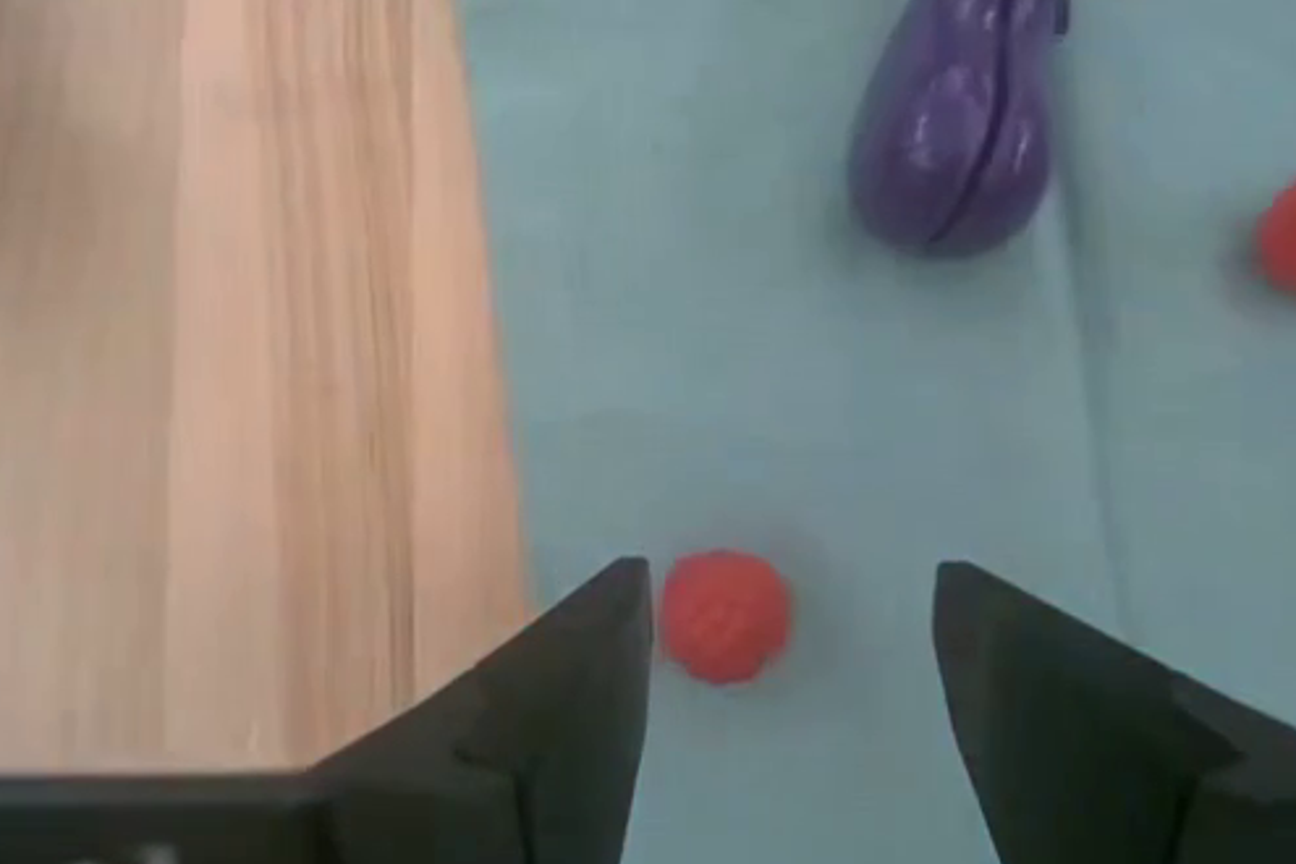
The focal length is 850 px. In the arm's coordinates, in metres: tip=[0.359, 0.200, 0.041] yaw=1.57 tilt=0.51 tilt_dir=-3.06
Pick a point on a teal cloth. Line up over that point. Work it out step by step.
Teal cloth: at (1252, 522)
Spot straight below the gripper: (799, 605)
Gap right in the picture ≈ 0.083 m
Gap up in the picture ≈ 0.015 m
Picture right, in the arm's axes = (cos(yaw), sin(yaw)) = (cos(1.57), sin(1.57)) = (0.001, 1.000)
Picture up, in the arm's axes = (-sin(yaw), cos(yaw)) = (-1.000, 0.001)
Move = gap right · picture right + gap up · picture up = 0.083 · (0.001, 1.000) + 0.015 · (-1.000, 0.001) = (-0.015, 0.083) m
Target = tip + move = (0.359, 0.200) + (-0.015, 0.083) = (0.344, 0.283) m
Length of the move = √((-0.015)² + 0.083²) = 0.084 m
Lined up before moving (within 0.02 m)? 0.084 ≥ 0.02, so no
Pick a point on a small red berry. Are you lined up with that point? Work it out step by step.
Small red berry: at (723, 616)
Spot straight below the gripper: (799, 605)
Gap right in the picture ≈ -0.012 m
Gap up in the picture ≈ -0.001 m
Picture right, in the arm's axes = (cos(yaw), sin(yaw)) = (cos(1.57), sin(1.57)) = (0.001, 1.000)
Picture up, in the arm's axes = (-sin(yaw), cos(yaw)) = (-1.000, 0.001)
Move = gap right · picture right + gap up · picture up = -0.012 · (0.001, 1.000) + (-0.001) · (-1.000, 0.001) = (0.001, -0.012) m
Target = tip + move = (0.359, 0.200) + (0.001, -0.012) = (0.360, 0.188) m
Length of the move = √(0.001² + (-0.012)²) = 0.012 m
Lined up (within 0.02 m)? 0.012 < 0.02, so yes
